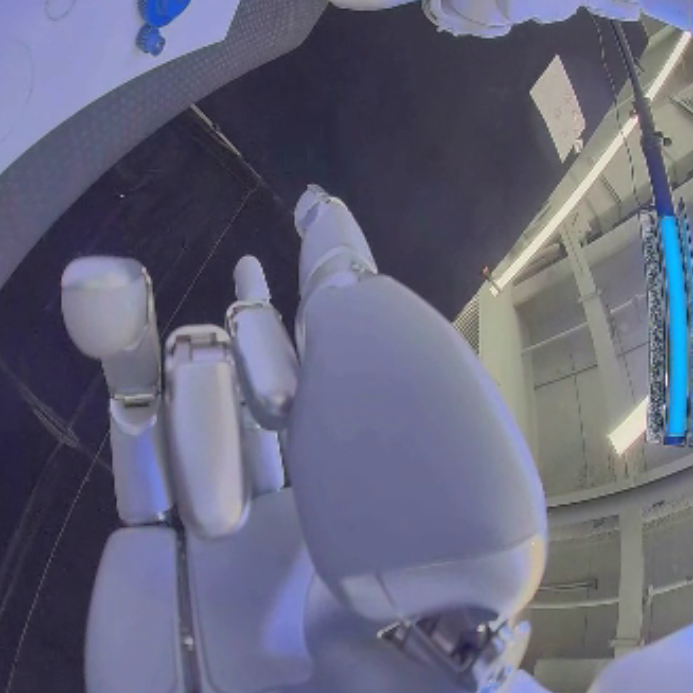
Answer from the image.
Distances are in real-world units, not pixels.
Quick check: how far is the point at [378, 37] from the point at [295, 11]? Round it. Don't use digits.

nineteen inches

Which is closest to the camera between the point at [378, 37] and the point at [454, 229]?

the point at [378, 37]

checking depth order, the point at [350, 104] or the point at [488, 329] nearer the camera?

the point at [350, 104]

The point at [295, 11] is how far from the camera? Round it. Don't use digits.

fifteen inches

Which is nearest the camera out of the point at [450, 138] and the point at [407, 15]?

the point at [407, 15]

